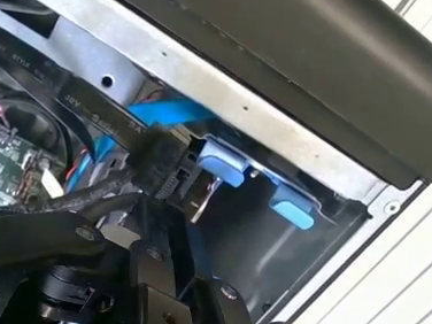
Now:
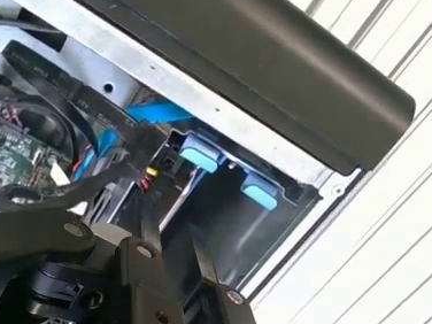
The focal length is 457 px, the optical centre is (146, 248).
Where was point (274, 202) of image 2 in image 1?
[309, 221]
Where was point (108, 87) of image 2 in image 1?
[107, 81]
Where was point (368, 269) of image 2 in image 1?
[391, 281]
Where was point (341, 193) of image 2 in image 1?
[395, 211]
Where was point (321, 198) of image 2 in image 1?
[370, 216]
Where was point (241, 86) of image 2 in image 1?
[278, 78]
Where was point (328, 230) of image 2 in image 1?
hidden
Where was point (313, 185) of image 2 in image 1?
[360, 201]
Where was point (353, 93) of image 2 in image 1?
[419, 87]
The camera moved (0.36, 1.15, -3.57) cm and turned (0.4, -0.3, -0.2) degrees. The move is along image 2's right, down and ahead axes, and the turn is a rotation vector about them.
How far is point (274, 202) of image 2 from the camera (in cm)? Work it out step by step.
Match in image 1: (309, 221)
Lens distortion: small
Corrected for the turn = (309, 221) rotated by (-0.4, 0.3, 0.2) degrees = (312, 225)
Shift in x = 312 − 274 = 38 px
Pixels from centre = 312 − 146 = 166 px
Depth = (focal length × move right − pixels from centre × move ahead) ÷ shift = (457 × 0.36 − 166 × (-3.57)) ÷ 38 = (164.52 − (-592.62)) ÷ 38 = 757.14 ÷ 38 = 19.9 cm
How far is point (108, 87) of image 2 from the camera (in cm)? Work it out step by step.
Match in image 1: (107, 81)
Lens distortion: small
Corrected for the turn = (107, 81) rotated by (-0.4, 0.3, 0.2) degrees = (110, 85)
Shift in x = 110 − 108 = 2 px, too small to triangulate
Depth by eye ≈ 23.6 cm
